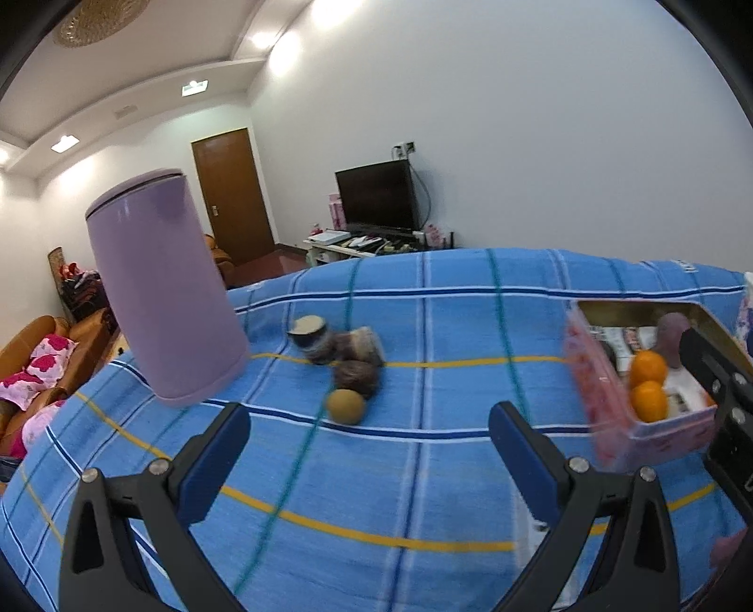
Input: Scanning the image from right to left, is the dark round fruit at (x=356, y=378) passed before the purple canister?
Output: yes
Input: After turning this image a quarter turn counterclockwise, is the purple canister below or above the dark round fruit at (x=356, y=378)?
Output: below
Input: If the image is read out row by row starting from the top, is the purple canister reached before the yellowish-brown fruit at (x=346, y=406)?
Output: yes
